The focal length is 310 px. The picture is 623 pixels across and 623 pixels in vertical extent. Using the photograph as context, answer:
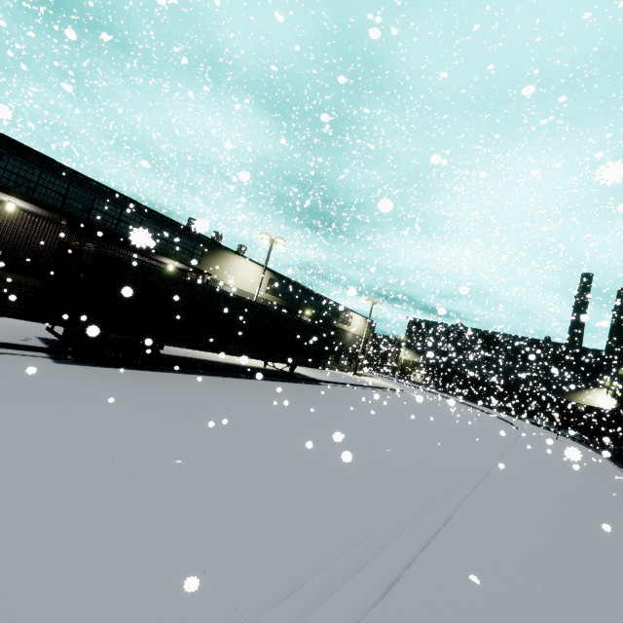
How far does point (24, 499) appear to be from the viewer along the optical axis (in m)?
3.70

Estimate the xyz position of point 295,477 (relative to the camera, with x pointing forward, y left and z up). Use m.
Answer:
(6.32, 0.33, -3.37)

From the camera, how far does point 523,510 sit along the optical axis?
727cm

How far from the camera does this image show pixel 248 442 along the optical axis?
7480 mm

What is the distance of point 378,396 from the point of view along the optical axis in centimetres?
841

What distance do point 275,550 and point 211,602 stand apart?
1121mm

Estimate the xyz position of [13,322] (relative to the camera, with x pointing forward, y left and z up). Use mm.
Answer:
(12547, 12018, -451)

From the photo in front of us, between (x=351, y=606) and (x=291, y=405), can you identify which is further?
(x=291, y=405)

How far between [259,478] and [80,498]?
281 cm

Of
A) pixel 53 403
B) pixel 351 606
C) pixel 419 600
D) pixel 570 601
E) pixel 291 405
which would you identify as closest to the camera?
pixel 351 606

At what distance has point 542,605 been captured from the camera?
13.1 feet

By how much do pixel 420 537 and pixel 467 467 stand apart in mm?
7033

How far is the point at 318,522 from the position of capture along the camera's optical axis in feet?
16.3

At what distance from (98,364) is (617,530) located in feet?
50.9

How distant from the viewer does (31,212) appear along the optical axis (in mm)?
16375

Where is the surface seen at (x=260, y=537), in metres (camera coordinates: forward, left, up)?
(4.19, 0.69, -3.04)

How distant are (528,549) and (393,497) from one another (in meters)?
2.36

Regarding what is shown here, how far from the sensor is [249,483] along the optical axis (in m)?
5.55

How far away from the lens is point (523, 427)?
3092cm

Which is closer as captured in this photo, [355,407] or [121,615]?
[121,615]

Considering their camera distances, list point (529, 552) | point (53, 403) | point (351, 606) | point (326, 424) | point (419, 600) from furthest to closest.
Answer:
point (326, 424) → point (53, 403) → point (529, 552) → point (419, 600) → point (351, 606)

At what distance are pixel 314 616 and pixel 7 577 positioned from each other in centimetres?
275

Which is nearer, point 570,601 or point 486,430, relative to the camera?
point 570,601
